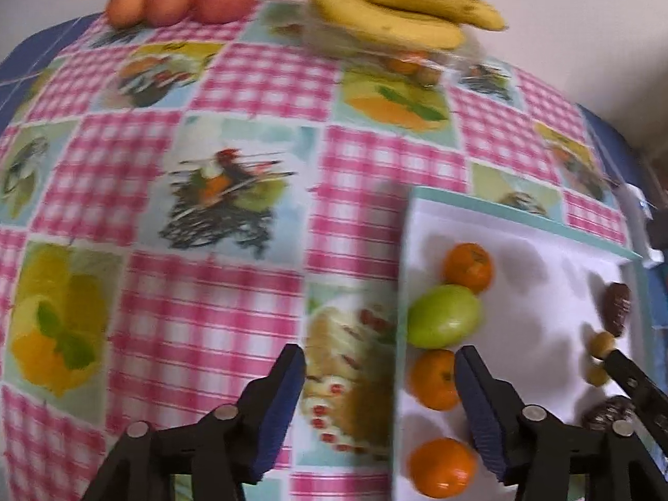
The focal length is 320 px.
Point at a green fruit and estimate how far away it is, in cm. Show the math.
Location: (444, 316)
Endpoints: (444, 285), (444, 347)
Size in pixels = 347 - 285 = 62 px
Physical size ≈ 3.7 cm
Distance = focal length * physical size / size in pixels = 320 * 3.7 / 62 = 19.1 cm
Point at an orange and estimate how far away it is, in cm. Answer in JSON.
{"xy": [441, 466], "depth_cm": 15.0}
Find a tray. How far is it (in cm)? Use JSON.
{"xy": [548, 265], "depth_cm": 25.9}
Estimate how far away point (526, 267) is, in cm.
25.0
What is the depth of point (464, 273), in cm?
20.0
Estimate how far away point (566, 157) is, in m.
0.335
